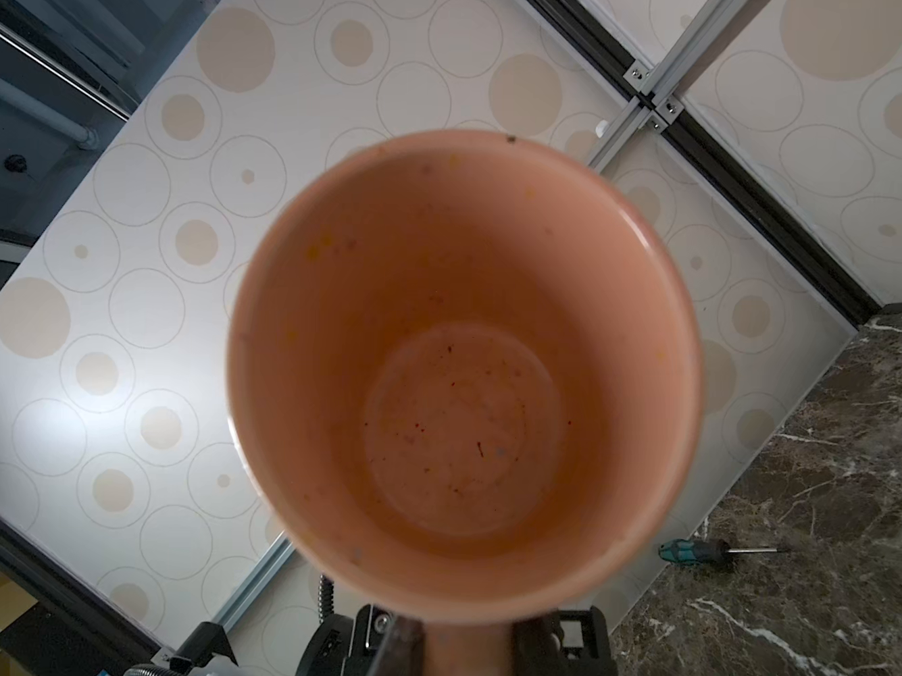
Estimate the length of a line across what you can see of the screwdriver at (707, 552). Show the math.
Real size ~ 14.4 cm
Endpoints: (659, 552), (778, 552)
Size in the image = 778 - 659 = 119 px
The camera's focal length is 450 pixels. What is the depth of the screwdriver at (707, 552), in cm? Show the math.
Depth = focal length * real size / size in the image = 450 * 14.4 / 119 = 54.5 cm
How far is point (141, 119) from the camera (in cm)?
62.3
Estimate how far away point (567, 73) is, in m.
0.642
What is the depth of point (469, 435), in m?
0.133
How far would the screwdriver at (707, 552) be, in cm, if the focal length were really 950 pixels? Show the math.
Depth = focal length * real size / size in the image = 950 * 14.4 / 119 = 115.0 cm
